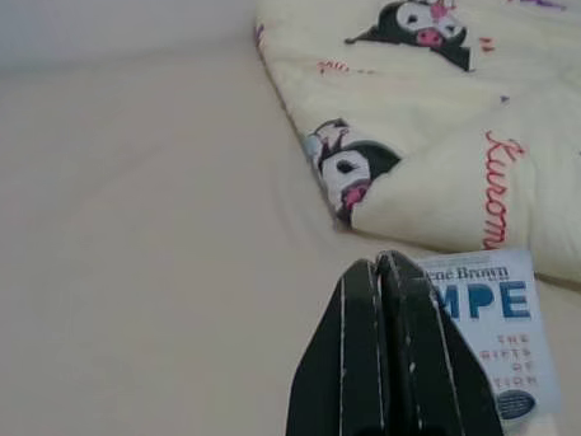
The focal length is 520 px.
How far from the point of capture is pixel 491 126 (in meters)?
0.586

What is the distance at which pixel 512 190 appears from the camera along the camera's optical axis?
53.6 cm

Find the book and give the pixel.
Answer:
[496,329]

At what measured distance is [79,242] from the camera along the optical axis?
63.3 centimetres

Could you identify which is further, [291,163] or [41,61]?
[41,61]

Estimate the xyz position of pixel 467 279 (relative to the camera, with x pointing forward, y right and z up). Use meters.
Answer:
(0.530, 0.184, -0.064)

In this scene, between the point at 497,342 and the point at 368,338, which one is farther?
the point at 497,342

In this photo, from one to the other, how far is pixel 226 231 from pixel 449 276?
262mm

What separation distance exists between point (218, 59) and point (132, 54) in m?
0.153

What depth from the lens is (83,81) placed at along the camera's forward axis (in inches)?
34.52

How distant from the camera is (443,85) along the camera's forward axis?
748 millimetres

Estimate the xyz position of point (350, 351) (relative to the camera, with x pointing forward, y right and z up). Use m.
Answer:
(0.080, 0.009, -0.020)

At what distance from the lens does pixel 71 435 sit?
0.479m

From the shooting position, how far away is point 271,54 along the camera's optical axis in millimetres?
852

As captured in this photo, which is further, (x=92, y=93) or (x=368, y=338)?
(x=92, y=93)

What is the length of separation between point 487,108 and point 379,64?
189 millimetres

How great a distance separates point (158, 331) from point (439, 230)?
31.1cm

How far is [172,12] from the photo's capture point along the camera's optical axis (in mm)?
896
